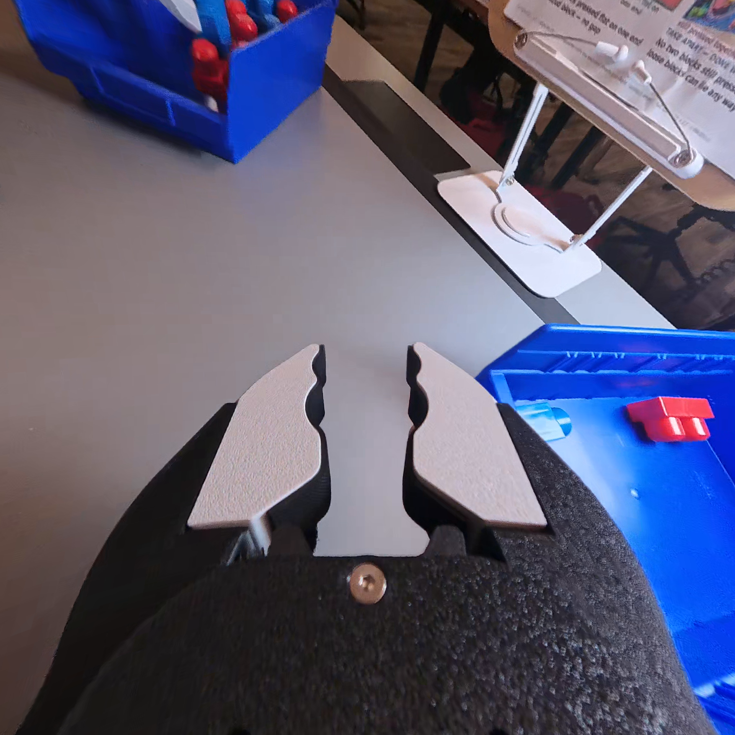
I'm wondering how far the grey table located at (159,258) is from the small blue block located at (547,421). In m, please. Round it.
About 0.36 meters.
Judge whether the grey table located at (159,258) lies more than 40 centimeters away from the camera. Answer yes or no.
no
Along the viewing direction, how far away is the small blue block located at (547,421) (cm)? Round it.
25 centimeters, roughly.
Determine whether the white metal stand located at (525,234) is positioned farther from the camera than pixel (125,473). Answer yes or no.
yes
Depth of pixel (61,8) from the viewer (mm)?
Looks like 308 millimeters.
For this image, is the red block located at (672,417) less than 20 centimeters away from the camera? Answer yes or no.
no
